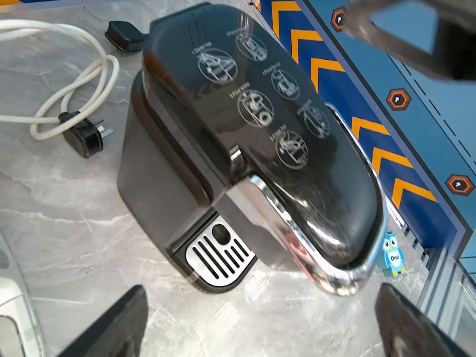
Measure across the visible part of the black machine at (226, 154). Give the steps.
Actual size ≈ 17.2 cm
Edges: (143, 50), (338, 294)
Apparent size = √((338 - 143)² + (294 - 50)²) = 312 px
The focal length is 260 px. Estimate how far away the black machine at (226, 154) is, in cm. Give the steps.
Distance from the camera = focal length × actual size / apparent size = 260 × 17.2 / 312 = 14.3 cm
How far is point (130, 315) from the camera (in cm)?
7.9
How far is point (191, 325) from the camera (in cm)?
29.9
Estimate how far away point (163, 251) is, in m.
0.306
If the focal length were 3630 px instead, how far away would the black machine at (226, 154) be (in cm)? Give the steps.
Distance from the camera = focal length × actual size / apparent size = 3630 × 17.2 / 312 = 200.1 cm
